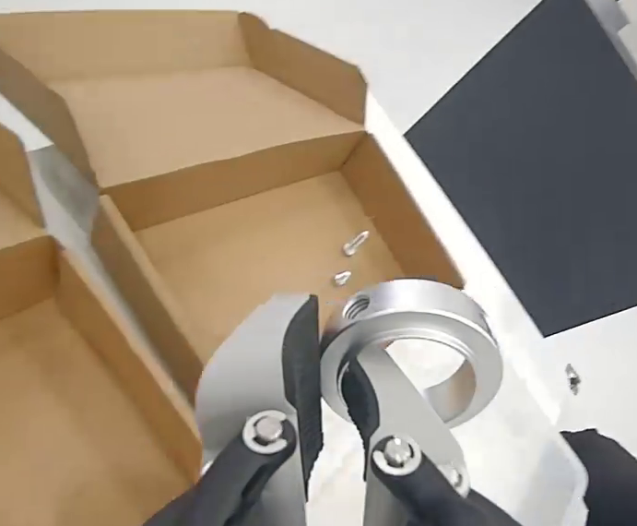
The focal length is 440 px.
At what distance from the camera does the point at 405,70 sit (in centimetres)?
242.7

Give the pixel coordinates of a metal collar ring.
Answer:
[424, 299]

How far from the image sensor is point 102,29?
1.636 ft

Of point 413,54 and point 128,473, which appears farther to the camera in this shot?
point 413,54

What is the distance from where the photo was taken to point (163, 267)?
39.5cm

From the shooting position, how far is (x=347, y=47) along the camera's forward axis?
2.214 m

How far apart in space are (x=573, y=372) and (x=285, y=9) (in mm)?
2108

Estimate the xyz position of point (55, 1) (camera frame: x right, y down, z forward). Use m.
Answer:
(-0.778, -0.771, 1.413)

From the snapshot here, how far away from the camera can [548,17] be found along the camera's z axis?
100.9 cm

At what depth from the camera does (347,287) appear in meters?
0.497

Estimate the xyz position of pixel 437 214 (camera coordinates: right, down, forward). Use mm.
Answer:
(172, -69, 652)

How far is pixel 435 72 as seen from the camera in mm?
2615

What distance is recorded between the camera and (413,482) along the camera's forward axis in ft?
0.247

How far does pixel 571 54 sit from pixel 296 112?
31.74 inches

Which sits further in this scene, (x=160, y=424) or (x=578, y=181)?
(x=578, y=181)

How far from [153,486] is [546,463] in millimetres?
410

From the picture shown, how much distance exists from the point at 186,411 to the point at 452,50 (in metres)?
3.051

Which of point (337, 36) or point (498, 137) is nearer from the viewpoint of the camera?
point (498, 137)
